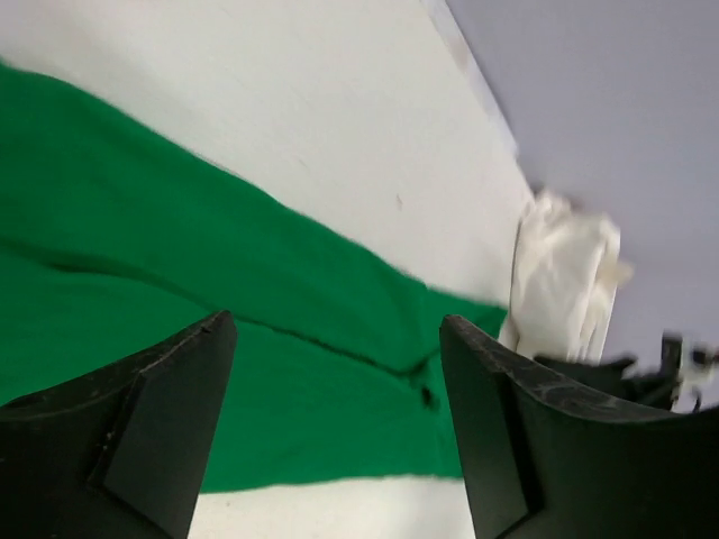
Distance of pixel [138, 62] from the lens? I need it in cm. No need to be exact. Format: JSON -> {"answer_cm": 23}
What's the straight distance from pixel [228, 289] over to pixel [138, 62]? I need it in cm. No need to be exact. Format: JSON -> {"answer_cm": 14}
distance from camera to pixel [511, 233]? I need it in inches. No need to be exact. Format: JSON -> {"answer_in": 25}
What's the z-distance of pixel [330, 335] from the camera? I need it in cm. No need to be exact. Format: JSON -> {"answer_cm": 37}
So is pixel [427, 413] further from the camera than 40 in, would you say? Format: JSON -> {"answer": false}
